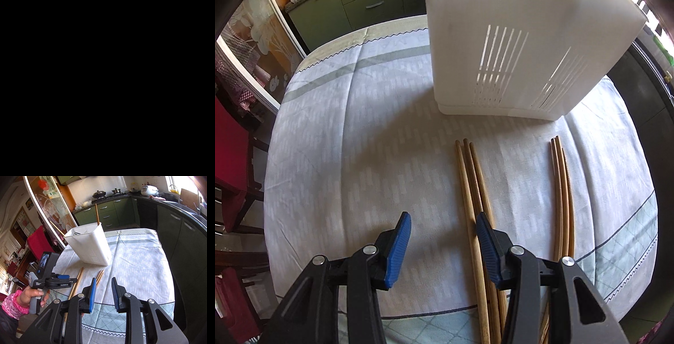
In camera coordinates, the patterned tablecloth at (135, 255) has a depth of 12 in.
The spot at pixel (106, 225) sits 68 in from the camera.
Going straight from the patterned tablecloth at (135, 255) to the holder at (91, 248) covers 7 in.
Relative to the camera, the red chair at (37, 243) sits at a depth of 32 in.
From where the picture was taken, the holder at (91, 248) is about 10 in away.
The spot at pixel (167, 253) appears at a camera distance of 30 in.
From where the picture was taken, the spot at pixel (84, 201) is about 64 in away.
